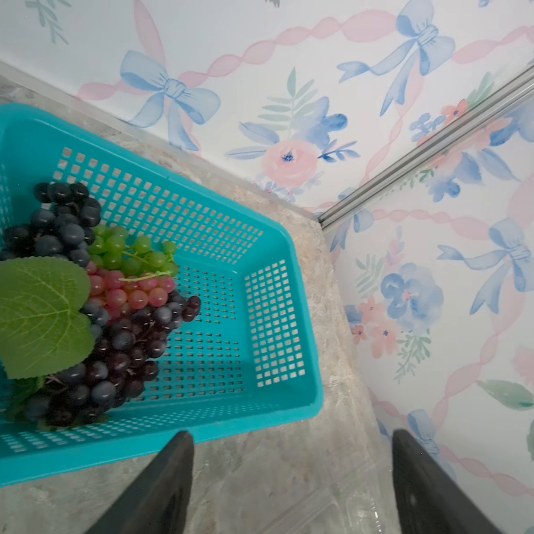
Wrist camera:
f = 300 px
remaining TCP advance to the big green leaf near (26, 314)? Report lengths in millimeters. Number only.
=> 97
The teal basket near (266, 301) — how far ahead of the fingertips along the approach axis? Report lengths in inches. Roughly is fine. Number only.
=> 13
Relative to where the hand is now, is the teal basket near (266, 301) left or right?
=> left
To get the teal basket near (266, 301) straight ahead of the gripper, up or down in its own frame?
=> down
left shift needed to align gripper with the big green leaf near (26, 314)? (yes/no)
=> yes
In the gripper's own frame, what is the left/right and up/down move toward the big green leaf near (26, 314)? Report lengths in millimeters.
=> left 172 and down 20
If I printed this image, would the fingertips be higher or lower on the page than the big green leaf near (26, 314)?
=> lower
